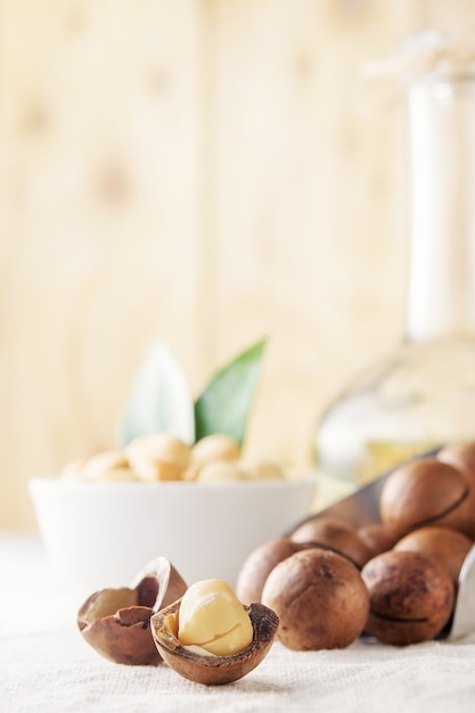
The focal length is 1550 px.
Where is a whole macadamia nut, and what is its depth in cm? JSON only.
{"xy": [317, 600], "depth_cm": 37.9}
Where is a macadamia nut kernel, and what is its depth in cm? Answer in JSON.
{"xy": [213, 619], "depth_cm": 34.8}
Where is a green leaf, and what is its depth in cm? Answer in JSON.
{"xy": [230, 396], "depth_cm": 53.3}
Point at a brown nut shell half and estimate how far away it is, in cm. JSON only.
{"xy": [206, 661], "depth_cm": 34.4}
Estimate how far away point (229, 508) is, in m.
0.461
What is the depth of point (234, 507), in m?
0.461
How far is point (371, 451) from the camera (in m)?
0.562
